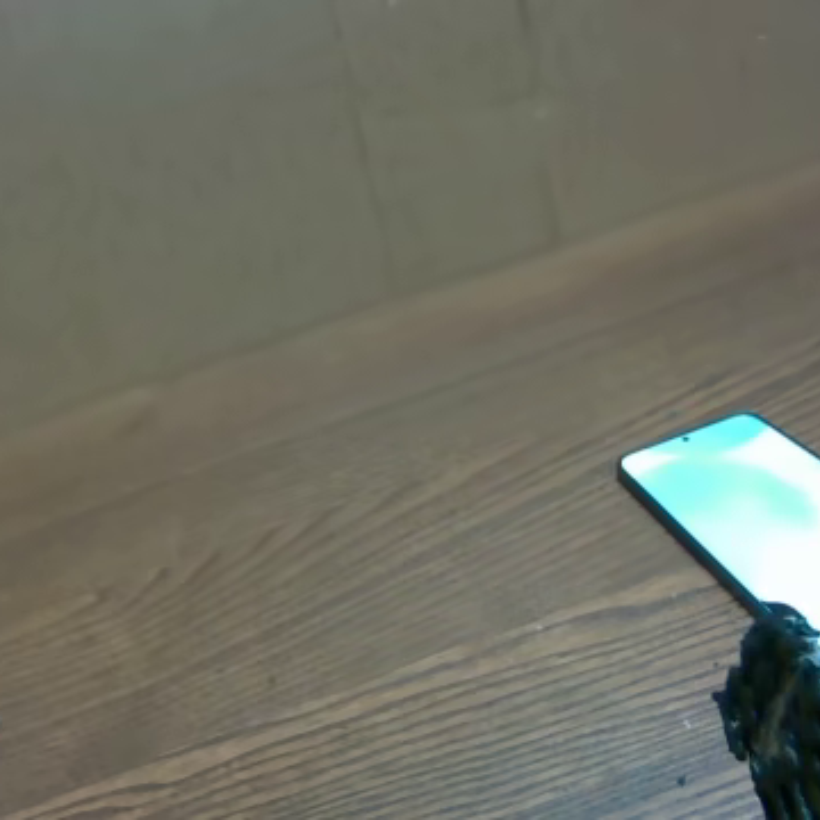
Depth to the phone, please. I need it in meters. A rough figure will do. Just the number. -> 0.29
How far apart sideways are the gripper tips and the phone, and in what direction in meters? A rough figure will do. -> right: 0.19
